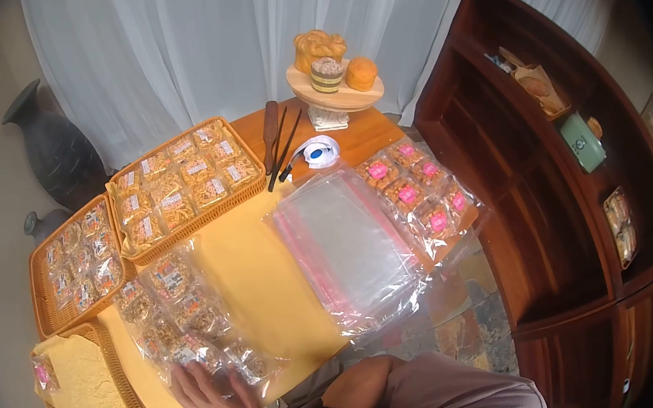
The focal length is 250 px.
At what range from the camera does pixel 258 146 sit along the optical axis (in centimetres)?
56.6

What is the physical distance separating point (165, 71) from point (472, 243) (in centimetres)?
198.3

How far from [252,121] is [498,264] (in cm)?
156.7

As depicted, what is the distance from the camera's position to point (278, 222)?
46.8 centimetres

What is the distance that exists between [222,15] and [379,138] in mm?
975

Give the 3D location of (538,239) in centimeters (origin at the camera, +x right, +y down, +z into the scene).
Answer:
(130.1, 21.4, 108.3)

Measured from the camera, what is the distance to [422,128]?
1.84 metres

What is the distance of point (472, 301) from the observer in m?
1.14

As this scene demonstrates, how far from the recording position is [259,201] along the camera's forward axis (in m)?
0.48

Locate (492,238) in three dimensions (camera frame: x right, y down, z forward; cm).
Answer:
(110.4, 22.6, 136.4)

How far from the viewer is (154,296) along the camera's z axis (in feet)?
1.08

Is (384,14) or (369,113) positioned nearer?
(369,113)

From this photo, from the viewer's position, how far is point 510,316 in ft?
3.37

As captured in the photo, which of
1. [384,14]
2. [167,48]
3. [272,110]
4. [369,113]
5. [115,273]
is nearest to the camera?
[115,273]

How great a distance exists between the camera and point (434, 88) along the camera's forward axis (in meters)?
1.51

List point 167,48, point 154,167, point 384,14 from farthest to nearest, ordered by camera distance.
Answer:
point 384,14 > point 167,48 > point 154,167

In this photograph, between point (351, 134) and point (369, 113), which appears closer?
point (351, 134)

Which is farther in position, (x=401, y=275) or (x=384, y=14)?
(x=384, y=14)

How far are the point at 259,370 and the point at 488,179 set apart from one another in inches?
67.39

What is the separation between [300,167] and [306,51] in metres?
0.27

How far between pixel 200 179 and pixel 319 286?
1.068ft

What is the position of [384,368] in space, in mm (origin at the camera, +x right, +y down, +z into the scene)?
(84, 226, 281)

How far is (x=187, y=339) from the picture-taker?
284 mm
